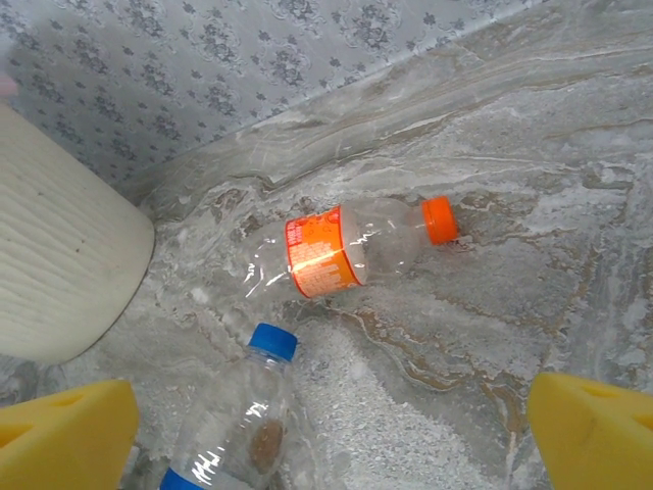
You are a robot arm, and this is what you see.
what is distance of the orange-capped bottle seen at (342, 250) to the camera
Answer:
25.8 cm
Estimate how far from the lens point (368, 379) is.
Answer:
25.2 cm
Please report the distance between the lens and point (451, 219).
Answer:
25.0 cm
